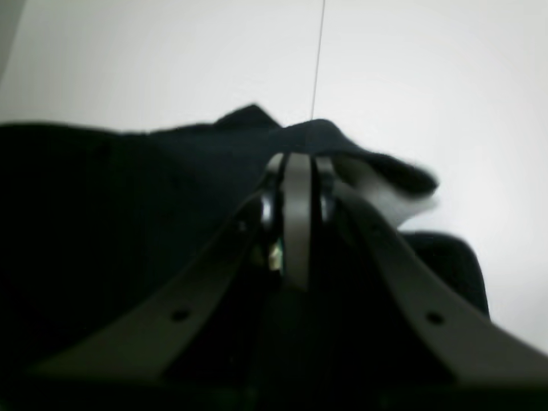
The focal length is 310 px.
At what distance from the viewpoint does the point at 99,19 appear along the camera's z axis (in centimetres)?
36.9

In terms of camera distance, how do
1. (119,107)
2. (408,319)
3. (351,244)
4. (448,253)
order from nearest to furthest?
(408,319), (351,244), (448,253), (119,107)

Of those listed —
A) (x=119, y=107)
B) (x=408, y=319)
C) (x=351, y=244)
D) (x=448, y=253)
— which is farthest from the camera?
(x=119, y=107)

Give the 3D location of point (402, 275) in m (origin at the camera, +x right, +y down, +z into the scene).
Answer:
(0.028, 0.015, 0.065)

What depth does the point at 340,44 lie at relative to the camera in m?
0.23

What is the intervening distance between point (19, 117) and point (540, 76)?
52.1 centimetres

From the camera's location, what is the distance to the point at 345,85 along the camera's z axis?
226 millimetres

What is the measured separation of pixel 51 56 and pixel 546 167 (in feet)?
1.66

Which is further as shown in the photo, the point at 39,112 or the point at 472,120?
the point at 39,112

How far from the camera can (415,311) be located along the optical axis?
2.19 inches

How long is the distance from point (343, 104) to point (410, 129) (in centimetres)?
5.2

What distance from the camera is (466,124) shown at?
187mm

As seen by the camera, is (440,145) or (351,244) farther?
(440,145)

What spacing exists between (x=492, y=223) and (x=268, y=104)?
0.18 meters

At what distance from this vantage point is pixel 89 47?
369 mm

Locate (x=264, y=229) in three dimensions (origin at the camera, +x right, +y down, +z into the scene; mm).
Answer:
(-3, 7, 91)

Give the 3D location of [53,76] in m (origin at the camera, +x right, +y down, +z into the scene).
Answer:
(-0.254, -0.150, 0.389)

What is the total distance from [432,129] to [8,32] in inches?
22.09

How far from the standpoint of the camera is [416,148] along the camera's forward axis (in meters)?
0.20

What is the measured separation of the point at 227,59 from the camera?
0.28 m

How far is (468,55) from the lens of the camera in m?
0.19

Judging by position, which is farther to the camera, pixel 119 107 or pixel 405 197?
pixel 119 107

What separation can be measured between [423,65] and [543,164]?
9.8 cm
